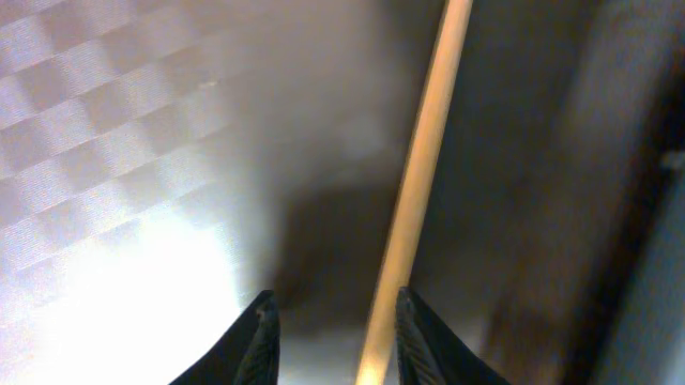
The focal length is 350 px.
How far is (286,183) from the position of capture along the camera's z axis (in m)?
0.101

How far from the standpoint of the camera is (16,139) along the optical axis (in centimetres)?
9.6

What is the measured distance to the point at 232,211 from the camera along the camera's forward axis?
0.329 feet

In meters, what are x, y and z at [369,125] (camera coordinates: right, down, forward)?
(0.009, -0.019, 0.102)

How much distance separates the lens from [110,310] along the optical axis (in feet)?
0.327

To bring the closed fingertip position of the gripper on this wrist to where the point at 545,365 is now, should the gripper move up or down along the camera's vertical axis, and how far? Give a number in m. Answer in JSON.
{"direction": "down", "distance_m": 0.019}

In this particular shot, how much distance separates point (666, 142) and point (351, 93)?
96 millimetres

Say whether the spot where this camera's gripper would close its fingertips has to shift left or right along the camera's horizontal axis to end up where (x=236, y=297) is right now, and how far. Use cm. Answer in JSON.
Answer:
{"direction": "left", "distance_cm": 3.0}

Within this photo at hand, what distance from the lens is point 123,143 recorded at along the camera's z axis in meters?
0.098

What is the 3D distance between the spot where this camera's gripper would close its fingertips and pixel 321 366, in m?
0.021

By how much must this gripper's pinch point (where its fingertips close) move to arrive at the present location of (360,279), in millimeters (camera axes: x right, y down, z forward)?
(6, -8, 9)

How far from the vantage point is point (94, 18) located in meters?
0.096

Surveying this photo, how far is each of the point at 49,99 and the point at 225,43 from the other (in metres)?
0.051

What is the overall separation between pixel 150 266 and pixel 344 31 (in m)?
0.088

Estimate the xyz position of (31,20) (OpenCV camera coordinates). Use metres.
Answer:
(-0.084, -0.047, 0.095)

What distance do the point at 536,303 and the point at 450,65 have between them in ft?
0.247

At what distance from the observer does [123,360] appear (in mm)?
100

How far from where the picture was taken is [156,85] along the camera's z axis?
0.320 ft

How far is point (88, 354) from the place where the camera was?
100 millimetres

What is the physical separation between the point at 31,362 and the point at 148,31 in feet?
0.328

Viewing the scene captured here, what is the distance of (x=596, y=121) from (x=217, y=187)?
113 mm

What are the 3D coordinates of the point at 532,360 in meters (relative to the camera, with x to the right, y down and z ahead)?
(0.059, 0.052, 0.105)
